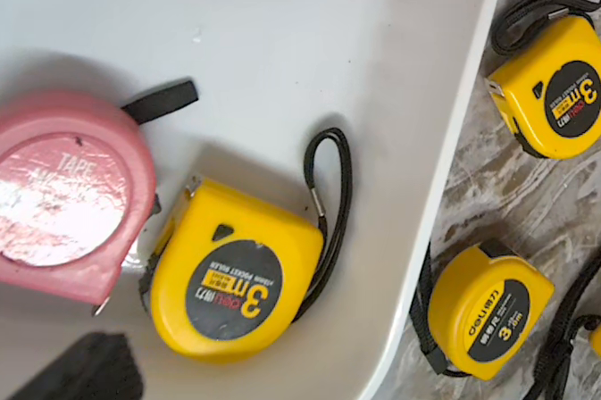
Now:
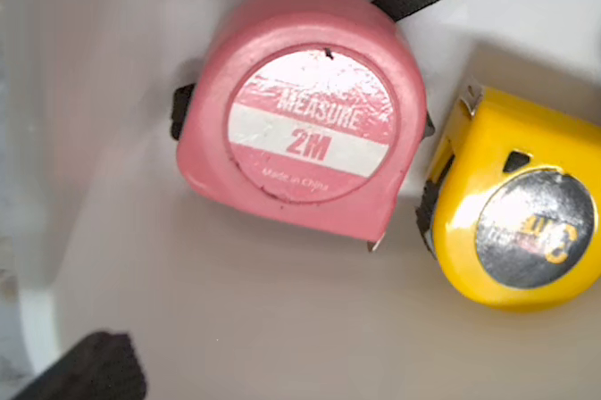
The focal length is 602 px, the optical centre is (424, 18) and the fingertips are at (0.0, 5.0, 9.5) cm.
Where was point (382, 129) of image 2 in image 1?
[116, 205]
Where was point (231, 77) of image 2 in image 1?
out of view
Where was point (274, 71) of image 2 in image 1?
[29, 154]
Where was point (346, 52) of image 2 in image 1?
[93, 141]
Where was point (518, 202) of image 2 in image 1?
[222, 265]
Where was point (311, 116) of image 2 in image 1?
[55, 192]
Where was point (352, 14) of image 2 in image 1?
[102, 114]
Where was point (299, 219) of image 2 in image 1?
[32, 282]
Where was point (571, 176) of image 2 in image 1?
[266, 245]
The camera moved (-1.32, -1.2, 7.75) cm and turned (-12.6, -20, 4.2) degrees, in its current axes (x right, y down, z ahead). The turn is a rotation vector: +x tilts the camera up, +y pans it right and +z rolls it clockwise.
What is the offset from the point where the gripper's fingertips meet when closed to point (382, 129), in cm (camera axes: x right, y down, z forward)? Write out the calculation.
In image 1: (116, 205)
Lens distortion: small, but non-square pixels can throw off triangulation
Estimated depth ≈ 15.3 cm
Right of the camera ≈ -1.1 cm
Down from the camera ≈ 2.6 cm
Offset = (right, down, depth) − fingertips = (-1.1, 2.6, 15.3) − (0.0, 5.0, 9.5) = (-1.1, -2.4, 5.8) cm
Would closing now pinch that exact spot? no
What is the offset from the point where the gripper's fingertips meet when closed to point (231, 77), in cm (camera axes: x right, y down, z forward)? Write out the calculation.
In image 1: out of view, so can't triangulate
Estimated depth ≈ 14.3 cm
Right of the camera = (x − centre x) × depth / focal length = (231 − 424) × 14.3 / 602 = -4.6 cm
Down from the camera = (y − centre y) × depth / focal length = (77 − 18) × 14.3 / 602 = 1.4 cm
Offset = (right, down, depth) − fingertips = (-4.6, 1.4, 14.3) − (0.0, 5.0, 9.5) = (-4.6, -3.6, 4.8) cm
Would closing now pinch that exact spot? no
